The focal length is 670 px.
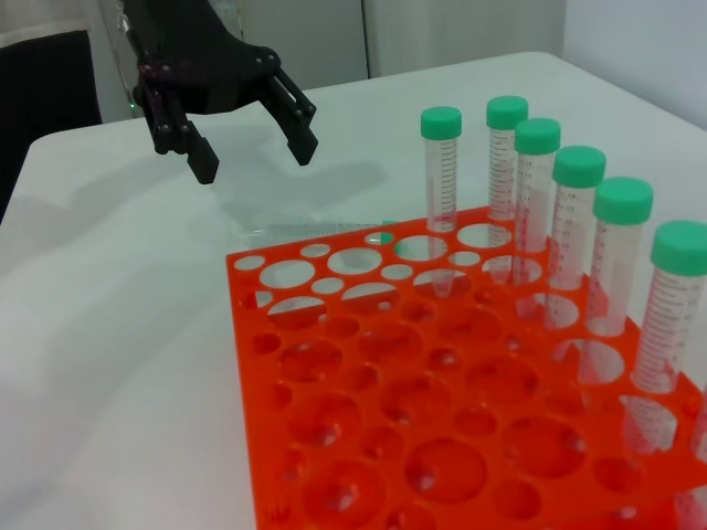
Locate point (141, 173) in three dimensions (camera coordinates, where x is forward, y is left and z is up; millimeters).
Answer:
(611, 199, 85)

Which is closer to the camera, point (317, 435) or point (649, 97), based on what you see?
point (317, 435)

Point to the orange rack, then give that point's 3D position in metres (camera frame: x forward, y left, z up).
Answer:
[365,364], at (0.288, -0.002, -0.042)

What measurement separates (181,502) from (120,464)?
43 millimetres

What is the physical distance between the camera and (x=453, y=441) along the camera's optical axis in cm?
25.1

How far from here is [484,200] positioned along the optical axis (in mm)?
524

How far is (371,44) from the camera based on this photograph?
180.4 cm

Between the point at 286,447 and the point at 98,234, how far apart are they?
336 mm

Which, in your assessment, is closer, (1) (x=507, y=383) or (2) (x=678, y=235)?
(2) (x=678, y=235)

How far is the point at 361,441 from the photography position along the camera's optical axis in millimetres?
253

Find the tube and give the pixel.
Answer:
(320, 229)

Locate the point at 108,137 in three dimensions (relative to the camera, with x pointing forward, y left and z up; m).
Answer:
(0.694, 0.259, 0.134)

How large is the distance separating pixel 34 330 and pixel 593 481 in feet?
1.134

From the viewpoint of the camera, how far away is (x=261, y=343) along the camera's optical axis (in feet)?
1.025

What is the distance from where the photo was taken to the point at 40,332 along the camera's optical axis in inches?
16.58

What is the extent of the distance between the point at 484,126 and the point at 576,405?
43.0cm

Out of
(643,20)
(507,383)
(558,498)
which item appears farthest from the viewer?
(643,20)

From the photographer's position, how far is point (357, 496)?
238 millimetres

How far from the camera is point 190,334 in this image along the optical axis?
1.343 feet
